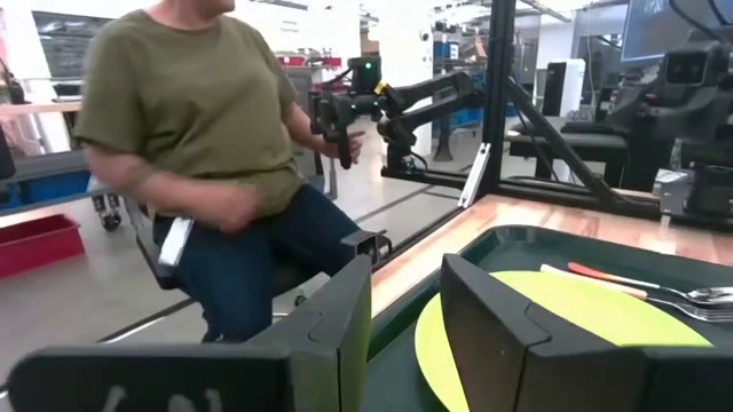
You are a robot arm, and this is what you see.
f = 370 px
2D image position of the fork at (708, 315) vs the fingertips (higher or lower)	lower
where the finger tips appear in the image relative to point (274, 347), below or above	above
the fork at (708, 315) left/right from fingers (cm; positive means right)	33.6
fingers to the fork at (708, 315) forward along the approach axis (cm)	22.3
